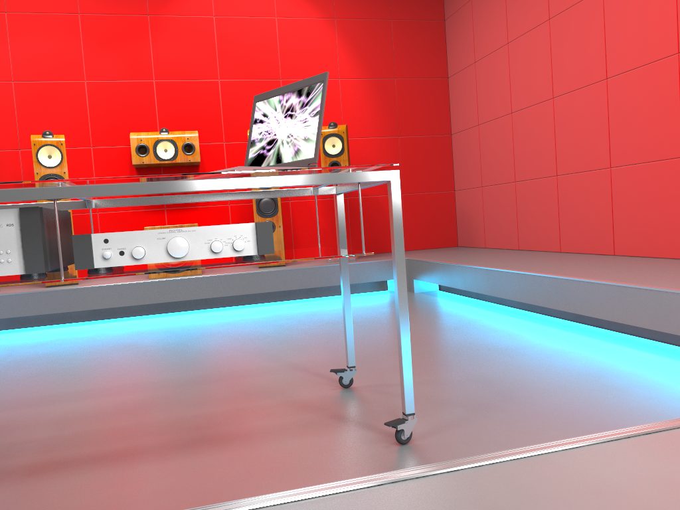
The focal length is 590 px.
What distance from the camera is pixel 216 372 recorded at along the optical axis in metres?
2.33

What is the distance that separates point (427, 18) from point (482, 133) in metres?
1.24

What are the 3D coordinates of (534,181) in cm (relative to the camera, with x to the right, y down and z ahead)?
(135, -51, 409)

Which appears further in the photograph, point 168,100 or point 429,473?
point 168,100

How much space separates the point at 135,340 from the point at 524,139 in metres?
2.89

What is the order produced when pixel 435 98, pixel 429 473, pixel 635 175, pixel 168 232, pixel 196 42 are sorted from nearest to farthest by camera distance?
pixel 429 473
pixel 168 232
pixel 635 175
pixel 196 42
pixel 435 98

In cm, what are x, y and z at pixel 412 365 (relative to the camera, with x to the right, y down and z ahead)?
(27, 42, 221)

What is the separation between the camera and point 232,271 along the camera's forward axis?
420 centimetres

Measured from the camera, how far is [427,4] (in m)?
5.14

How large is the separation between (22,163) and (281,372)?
3.22 metres

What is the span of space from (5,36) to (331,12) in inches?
98.1

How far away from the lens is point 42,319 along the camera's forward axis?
3.91 m

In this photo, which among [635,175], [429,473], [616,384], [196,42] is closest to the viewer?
[429,473]

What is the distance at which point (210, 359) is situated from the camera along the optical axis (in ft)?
8.39

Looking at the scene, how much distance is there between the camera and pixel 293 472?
134 cm

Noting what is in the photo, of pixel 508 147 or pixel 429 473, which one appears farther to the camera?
pixel 508 147

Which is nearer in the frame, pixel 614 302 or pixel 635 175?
pixel 614 302

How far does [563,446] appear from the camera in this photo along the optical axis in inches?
29.9

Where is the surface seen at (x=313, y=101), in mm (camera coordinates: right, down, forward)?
(-75, -429, 1650)

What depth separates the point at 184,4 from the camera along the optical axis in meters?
4.63

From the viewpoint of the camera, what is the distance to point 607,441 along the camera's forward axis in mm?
774

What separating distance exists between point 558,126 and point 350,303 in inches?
97.8

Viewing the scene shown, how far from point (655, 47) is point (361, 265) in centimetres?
223
